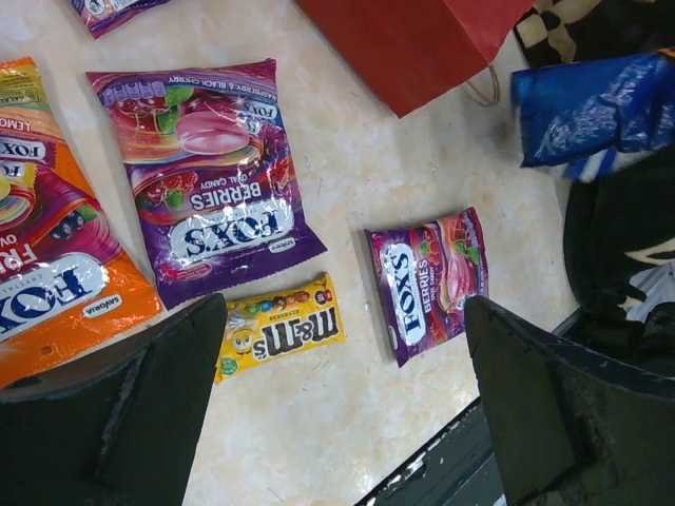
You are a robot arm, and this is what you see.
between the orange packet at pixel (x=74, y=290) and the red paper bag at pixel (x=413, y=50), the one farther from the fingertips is the red paper bag.
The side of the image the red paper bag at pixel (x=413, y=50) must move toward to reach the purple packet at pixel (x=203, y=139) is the left.
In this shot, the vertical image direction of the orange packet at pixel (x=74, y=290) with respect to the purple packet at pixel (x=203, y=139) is down.
